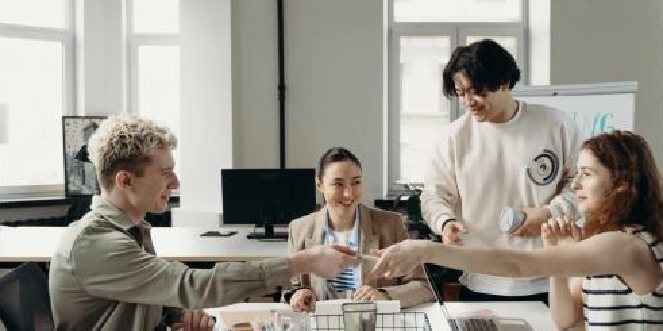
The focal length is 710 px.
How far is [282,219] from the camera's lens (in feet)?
14.1

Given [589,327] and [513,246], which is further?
[513,246]

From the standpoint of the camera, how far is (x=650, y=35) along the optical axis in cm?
539

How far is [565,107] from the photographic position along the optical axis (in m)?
4.72

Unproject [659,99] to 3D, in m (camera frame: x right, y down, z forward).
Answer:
(2.57, -0.52, 5.42)

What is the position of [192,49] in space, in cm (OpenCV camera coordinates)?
(-105, -88, 536)

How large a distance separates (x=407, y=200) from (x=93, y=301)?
3301mm

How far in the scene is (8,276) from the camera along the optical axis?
2106mm

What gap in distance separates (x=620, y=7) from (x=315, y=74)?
2.44 metres

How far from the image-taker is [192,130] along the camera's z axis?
213 inches

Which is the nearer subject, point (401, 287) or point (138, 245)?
point (138, 245)

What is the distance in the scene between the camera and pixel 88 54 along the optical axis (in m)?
6.02

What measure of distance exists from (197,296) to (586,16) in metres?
4.55

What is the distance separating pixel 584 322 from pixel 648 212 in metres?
0.47

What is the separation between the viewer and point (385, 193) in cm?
579

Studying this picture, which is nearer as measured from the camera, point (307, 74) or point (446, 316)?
point (446, 316)

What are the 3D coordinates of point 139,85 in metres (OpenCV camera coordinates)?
(-1.69, -0.70, 6.30)

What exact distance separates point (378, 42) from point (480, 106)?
325 cm

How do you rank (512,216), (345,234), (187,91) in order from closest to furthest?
1. (512,216)
2. (345,234)
3. (187,91)

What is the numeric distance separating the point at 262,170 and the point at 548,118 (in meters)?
2.23

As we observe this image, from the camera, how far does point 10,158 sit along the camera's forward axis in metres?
5.73

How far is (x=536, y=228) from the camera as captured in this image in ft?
7.52

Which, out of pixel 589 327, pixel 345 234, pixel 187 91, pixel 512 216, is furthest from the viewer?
pixel 187 91
